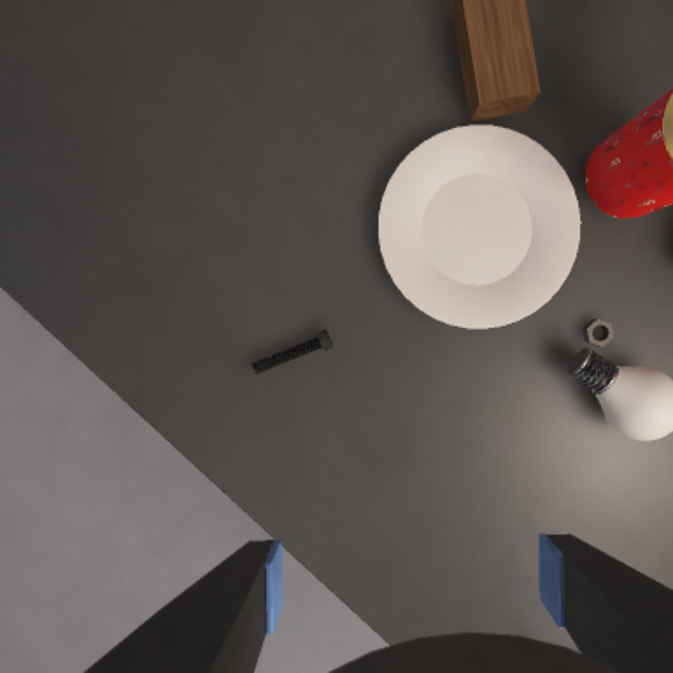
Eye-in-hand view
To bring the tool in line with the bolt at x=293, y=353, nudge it left.
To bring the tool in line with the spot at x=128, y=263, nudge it left.
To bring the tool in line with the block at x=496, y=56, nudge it right.
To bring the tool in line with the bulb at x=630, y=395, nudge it right.
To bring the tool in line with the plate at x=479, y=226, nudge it right.
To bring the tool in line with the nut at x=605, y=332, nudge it right.
